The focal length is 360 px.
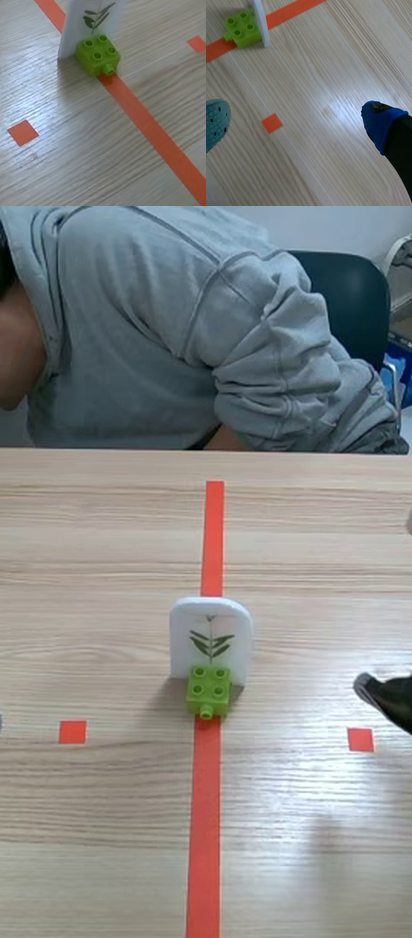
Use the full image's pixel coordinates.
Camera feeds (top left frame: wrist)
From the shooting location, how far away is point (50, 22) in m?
0.375

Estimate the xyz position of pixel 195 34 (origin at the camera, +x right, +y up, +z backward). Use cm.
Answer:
(9.9, 7.5, -40.2)

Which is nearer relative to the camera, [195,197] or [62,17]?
[195,197]

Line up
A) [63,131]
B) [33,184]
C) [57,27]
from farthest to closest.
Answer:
[57,27] → [63,131] → [33,184]

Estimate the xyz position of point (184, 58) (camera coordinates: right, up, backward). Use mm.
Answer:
(83, 46, -382)

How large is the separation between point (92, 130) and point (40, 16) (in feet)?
0.463

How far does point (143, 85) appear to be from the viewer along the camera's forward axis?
35.6 cm

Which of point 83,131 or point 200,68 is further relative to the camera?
point 200,68

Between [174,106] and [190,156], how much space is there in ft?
0.163

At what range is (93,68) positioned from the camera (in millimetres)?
340

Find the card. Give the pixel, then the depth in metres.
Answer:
[94, 23], 0.331 metres

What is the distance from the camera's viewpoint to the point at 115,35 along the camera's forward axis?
38.1cm

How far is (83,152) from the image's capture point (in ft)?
1.017

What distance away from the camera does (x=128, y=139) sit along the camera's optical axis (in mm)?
324

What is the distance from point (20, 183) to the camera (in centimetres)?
28.6

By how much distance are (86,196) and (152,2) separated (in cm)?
23.8

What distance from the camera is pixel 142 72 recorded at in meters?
0.363

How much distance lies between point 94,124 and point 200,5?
20.5cm
